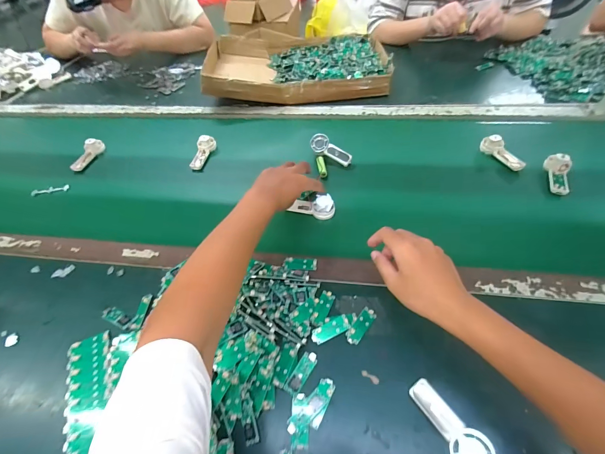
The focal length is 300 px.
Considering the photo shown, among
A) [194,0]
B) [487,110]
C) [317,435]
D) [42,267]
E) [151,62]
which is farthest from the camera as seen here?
[151,62]

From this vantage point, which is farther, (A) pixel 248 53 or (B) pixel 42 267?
(A) pixel 248 53

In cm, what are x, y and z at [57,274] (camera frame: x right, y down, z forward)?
(-39.8, 7.7, 48.7)

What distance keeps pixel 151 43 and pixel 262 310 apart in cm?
100.3

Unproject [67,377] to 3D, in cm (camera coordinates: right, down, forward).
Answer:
(-30.1, 19.2, 38.4)

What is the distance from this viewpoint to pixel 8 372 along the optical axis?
1.296 ft

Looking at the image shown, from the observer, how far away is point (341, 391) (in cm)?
35.4

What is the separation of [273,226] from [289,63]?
573 mm

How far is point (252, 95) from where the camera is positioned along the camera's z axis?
760 mm

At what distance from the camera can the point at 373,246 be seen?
404 millimetres

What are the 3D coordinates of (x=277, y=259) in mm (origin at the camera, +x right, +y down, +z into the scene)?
(-40, 52, 478)

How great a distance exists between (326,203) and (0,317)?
1.709ft

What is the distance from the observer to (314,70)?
2.630ft

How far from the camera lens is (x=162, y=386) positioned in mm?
214

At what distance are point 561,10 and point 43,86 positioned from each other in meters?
1.834

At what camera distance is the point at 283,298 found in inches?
16.29

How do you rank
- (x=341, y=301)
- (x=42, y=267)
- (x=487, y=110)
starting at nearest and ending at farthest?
1. (x=341, y=301)
2. (x=42, y=267)
3. (x=487, y=110)

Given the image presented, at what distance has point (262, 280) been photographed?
0.446m

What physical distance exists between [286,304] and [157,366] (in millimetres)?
202

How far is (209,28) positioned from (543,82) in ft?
3.390

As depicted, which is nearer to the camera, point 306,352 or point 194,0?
point 306,352

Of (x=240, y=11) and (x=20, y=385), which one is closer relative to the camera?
(x=20, y=385)

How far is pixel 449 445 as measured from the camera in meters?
0.301
